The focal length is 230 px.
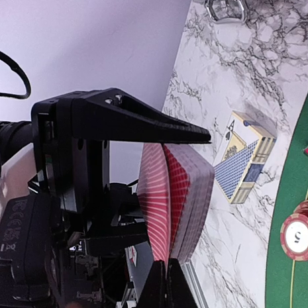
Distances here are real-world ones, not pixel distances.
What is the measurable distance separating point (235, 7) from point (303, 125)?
19.1 cm

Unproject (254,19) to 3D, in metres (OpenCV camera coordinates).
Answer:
(0.128, -0.175, 0.241)

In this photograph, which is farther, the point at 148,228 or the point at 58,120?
the point at 148,228

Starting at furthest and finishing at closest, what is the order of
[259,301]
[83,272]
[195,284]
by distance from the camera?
[83,272], [195,284], [259,301]

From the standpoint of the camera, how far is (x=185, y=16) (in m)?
0.49

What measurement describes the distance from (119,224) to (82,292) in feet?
10.42

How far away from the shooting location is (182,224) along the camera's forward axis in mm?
102

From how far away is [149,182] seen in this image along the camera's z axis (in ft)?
0.50

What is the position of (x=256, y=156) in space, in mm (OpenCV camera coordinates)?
(105, 3, 218)

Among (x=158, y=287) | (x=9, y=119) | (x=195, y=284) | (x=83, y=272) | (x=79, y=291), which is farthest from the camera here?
(x=83, y=272)

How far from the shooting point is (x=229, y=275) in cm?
26.1

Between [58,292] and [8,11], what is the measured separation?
579 millimetres

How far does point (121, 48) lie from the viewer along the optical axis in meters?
0.51

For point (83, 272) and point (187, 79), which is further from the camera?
point (83, 272)

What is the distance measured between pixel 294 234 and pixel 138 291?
0.70 m

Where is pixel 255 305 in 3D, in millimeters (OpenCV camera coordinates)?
(114, 175, 204)

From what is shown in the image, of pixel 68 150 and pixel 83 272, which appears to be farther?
pixel 83 272

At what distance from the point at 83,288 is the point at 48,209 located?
333.0 centimetres

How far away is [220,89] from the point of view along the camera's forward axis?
319 millimetres

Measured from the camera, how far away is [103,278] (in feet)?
9.40

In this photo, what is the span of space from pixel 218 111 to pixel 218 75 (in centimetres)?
5.8

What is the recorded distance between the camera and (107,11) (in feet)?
1.47

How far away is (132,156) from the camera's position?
0.73 metres
